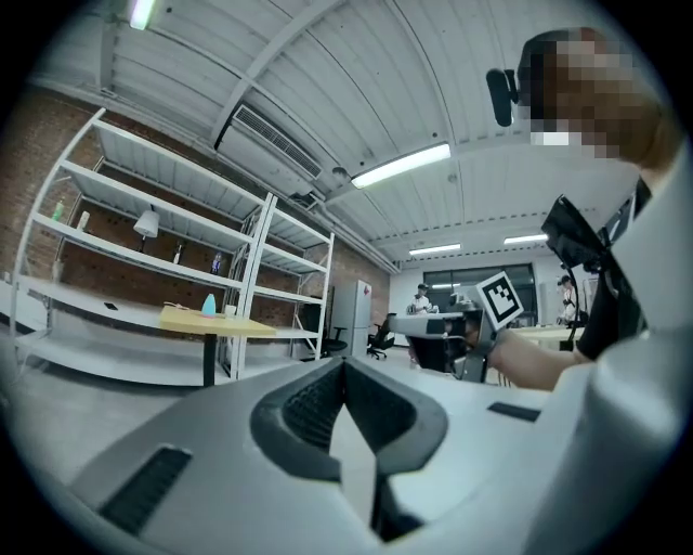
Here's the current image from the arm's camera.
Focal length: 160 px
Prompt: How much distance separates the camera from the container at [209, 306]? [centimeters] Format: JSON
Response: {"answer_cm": 80.3}

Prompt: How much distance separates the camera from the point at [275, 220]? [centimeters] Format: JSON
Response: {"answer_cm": 178.9}

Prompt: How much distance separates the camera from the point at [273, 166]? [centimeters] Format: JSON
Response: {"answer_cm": 173.9}

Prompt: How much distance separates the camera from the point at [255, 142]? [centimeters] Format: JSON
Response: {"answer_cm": 140.7}

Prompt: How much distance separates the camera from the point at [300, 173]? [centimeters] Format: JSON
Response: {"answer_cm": 195.6}

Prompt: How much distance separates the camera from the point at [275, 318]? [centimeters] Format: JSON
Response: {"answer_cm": 215.9}

